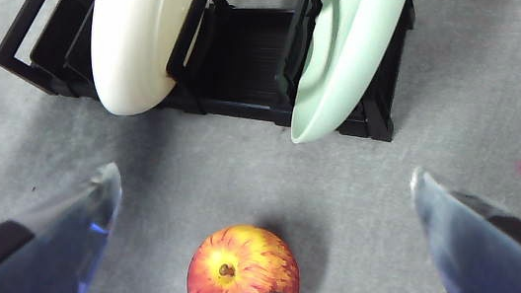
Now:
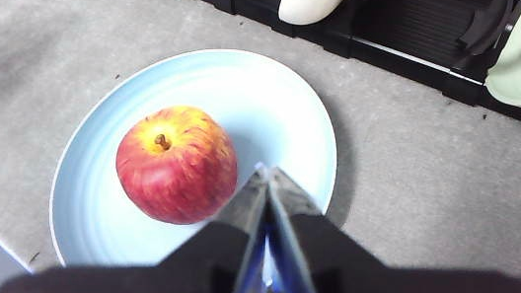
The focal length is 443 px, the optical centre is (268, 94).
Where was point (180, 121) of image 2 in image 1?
hidden
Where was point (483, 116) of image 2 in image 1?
hidden
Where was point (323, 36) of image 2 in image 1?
[177, 104]
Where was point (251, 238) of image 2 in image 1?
on the gripper
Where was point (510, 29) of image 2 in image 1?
[305, 58]
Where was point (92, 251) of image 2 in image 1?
out of view
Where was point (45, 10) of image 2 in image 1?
out of view
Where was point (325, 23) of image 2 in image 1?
[174, 94]
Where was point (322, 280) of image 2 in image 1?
on the gripper
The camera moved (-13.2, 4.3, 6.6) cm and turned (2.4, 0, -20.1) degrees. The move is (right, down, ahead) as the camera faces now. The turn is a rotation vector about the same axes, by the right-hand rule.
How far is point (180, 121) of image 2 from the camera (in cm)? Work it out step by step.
Match in image 1: hidden, so can't triangulate
Depth by eye ≈ 26.6 cm
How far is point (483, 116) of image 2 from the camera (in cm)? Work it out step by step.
Match in image 1: hidden, so can't triangulate
Depth by eye ≈ 31.1 cm
